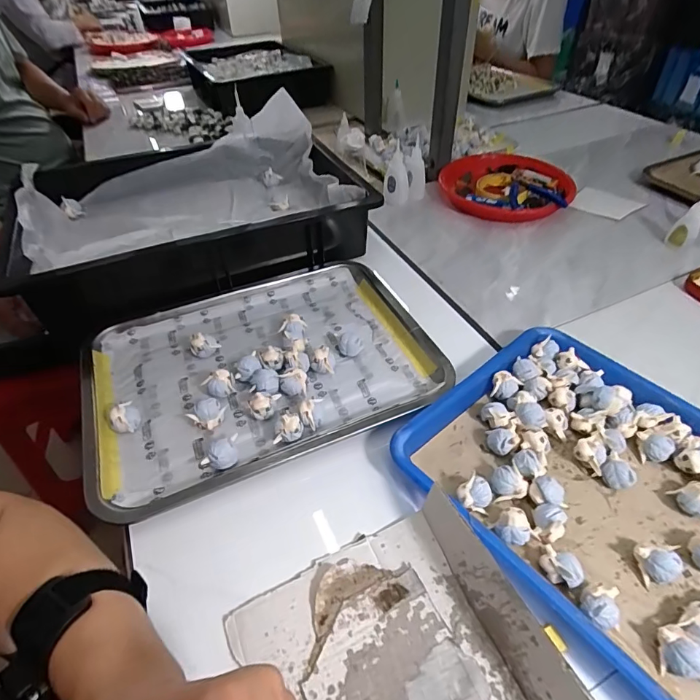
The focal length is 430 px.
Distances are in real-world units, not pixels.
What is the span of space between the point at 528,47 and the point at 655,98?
1137 millimetres

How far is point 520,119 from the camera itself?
1062 millimetres

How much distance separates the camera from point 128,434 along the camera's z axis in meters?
0.420

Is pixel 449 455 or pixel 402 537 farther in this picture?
pixel 449 455

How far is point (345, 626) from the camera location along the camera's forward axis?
29.4cm

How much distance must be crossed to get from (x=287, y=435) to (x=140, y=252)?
11.57 inches

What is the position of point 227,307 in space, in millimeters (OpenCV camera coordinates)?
(-157, -55, 557)

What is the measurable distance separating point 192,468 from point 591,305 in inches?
19.41

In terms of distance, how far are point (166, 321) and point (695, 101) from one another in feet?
7.754

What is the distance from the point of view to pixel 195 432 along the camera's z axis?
0.415 metres

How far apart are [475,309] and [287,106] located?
0.502 metres

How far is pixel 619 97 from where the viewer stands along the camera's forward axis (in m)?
2.065

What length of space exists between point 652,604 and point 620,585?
0.068ft

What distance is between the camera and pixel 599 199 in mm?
705

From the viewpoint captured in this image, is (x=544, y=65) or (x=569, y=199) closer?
(x=569, y=199)

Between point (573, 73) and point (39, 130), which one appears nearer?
point (39, 130)

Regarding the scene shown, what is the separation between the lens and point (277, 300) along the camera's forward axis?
1.851 ft

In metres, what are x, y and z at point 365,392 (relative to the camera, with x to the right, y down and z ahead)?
(0.016, 0.044, 0.444)

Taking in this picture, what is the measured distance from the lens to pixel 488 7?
1.308 m

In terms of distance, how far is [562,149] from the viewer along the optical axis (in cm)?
89.8

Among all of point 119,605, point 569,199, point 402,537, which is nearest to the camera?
point 119,605

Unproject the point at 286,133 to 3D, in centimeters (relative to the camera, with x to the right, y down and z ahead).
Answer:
(-12.0, -40.6, 81.4)

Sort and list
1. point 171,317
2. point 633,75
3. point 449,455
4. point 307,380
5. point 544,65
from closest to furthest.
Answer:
point 449,455 → point 307,380 → point 171,317 → point 544,65 → point 633,75
